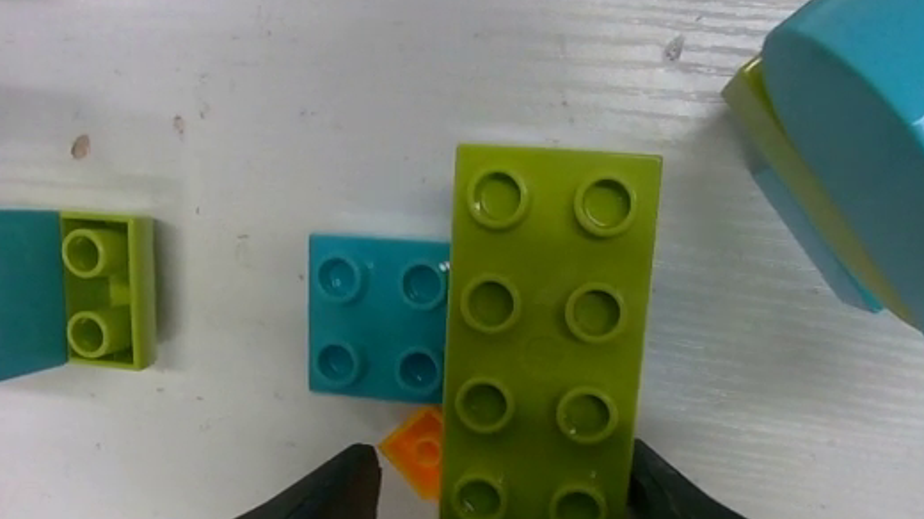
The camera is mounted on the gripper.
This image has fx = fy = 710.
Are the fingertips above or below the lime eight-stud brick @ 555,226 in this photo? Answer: below
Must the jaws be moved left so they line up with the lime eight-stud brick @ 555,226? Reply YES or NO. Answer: NO
